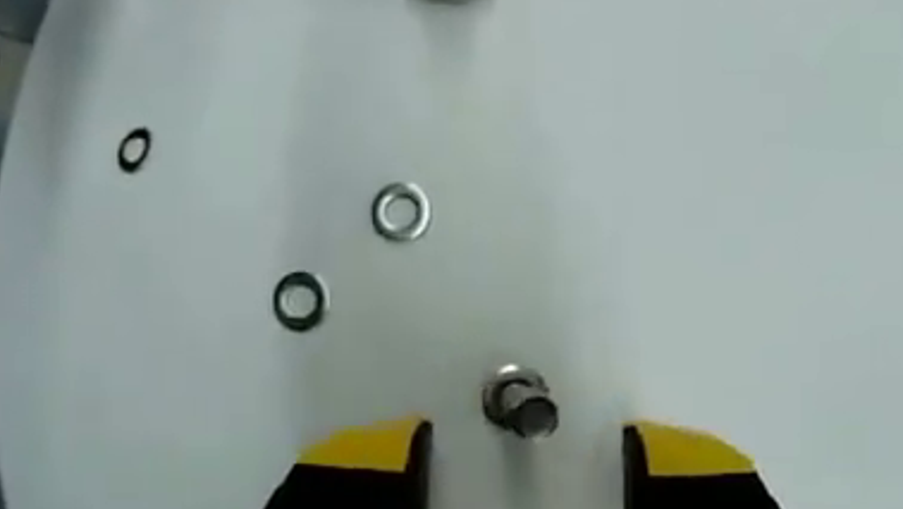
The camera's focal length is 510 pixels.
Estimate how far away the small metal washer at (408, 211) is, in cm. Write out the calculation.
Real size ≈ 2.0 cm
Opposite edges: (371, 211), (431, 211)
Size in pixels = 431 - 371 = 60 px
Depth = focal length · real size / size in pixels = 510 · 2.0 / 60 = 17.0 cm
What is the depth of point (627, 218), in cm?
16.4
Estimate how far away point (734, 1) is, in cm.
19.7
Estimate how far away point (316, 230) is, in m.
0.158
